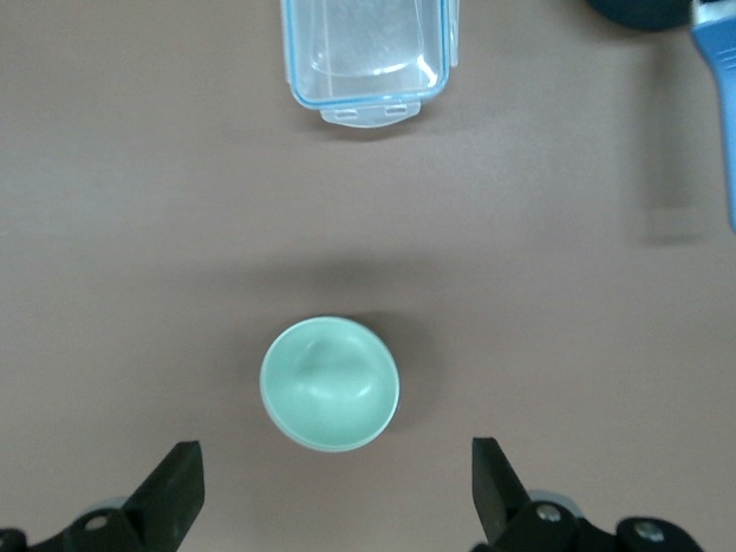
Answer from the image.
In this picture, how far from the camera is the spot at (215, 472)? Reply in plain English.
From the lens, the spot at (215, 472) is about 52.2 centimeters away.

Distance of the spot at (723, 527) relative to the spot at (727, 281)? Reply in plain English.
A string stretched from the spot at (727, 281) to the spot at (723, 527) would measure 25.2 centimeters.

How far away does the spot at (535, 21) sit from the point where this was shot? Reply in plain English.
The distance between the lens and the spot at (535, 21) is 40.8 centimeters.

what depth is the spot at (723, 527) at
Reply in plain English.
The spot at (723, 527) lies at roughly 45.4 centimeters from the camera.

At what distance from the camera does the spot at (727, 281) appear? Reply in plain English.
The estimated depth of the spot at (727, 281) from the camera is 41.9 centimeters.

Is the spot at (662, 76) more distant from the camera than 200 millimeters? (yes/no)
yes

